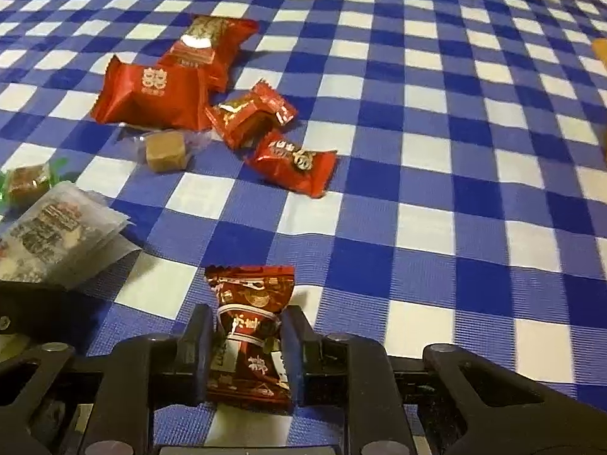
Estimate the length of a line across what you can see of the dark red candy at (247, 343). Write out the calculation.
True size ~ 4.6 cm
Opposite edges: (246, 407), (250, 266)
Apparent size = sqrt((250 - 246)**2 + (407 - 266)**2) = 141 px
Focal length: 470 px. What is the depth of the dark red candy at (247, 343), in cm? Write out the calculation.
Distance = focal length * true size / apparent size = 470 * 4.6 / 141 = 15.3 cm
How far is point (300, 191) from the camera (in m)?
0.23
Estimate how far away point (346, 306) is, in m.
0.18
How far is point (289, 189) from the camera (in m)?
0.23
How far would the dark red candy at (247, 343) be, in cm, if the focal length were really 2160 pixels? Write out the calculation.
Distance = focal length * true size / apparent size = 2160 * 4.6 / 141 = 70.5 cm
